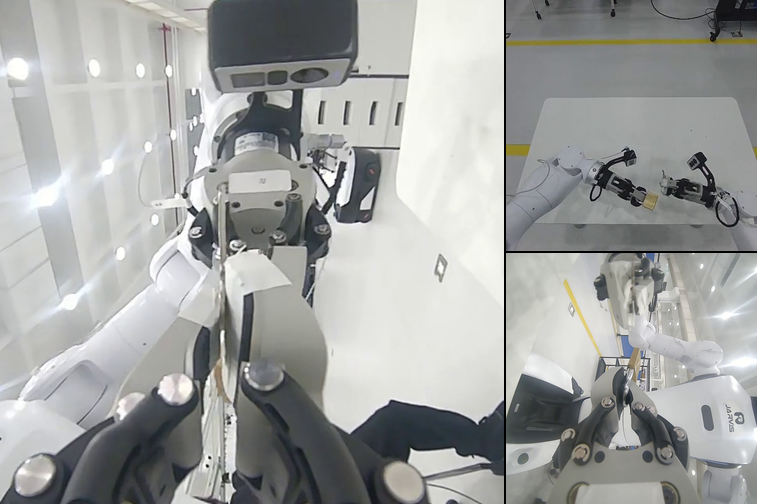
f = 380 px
(1) What's the camera's distance to point (13, 9)? In metres, please. Number only.
Solution: 3.47
(2) From where this photo was taken, how far away is point (156, 84)? In metres, please. Number only.
Solution: 6.06
(3) Could you figure out which of point (11, 325) and point (246, 346) is farther away?
Solution: point (11, 325)
(4) Give the depth of point (167, 128) relative to the camera. In metres, please. Number only.
Solution: 6.41
(5) Looking at this photo, would you say point (462, 24) is nearer to the camera than point (482, 430)?
Solution: yes
